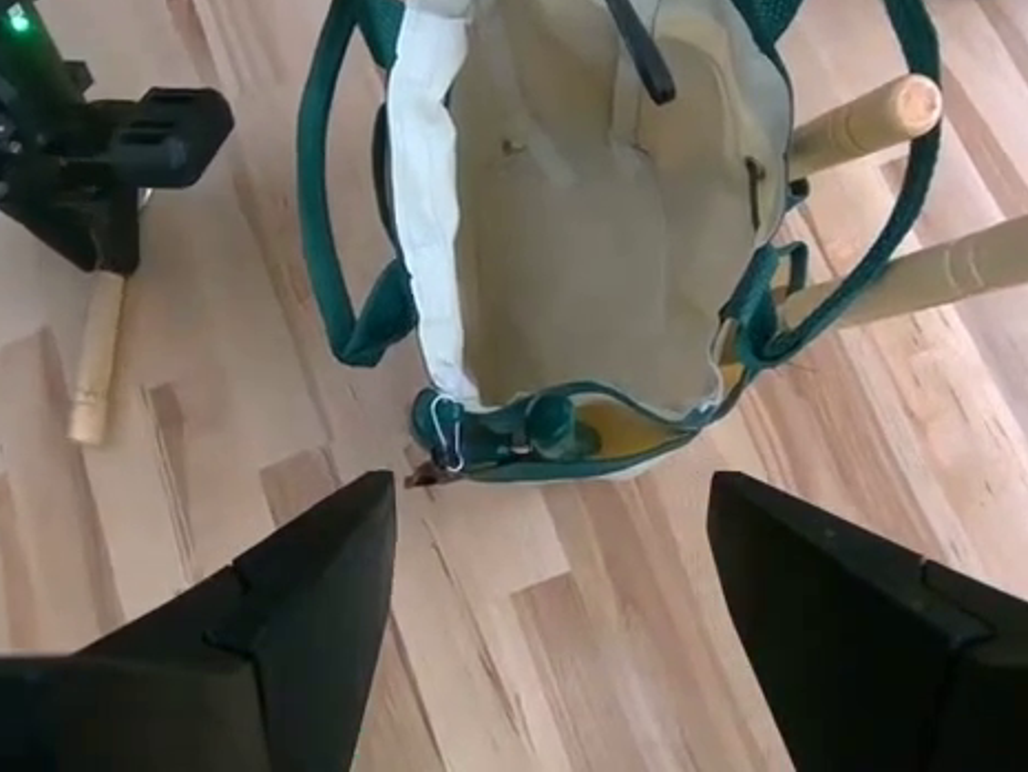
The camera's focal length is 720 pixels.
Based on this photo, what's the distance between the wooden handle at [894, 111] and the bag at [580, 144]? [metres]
0.204 m

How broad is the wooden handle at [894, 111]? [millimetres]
16 mm

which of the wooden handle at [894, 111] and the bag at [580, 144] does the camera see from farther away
the bag

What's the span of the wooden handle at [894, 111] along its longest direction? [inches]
2.0 in

